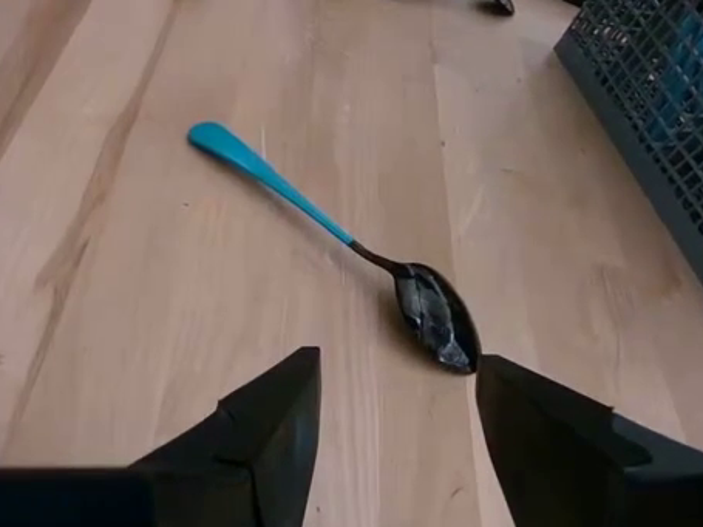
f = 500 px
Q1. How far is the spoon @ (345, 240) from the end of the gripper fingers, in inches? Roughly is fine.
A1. 6 in

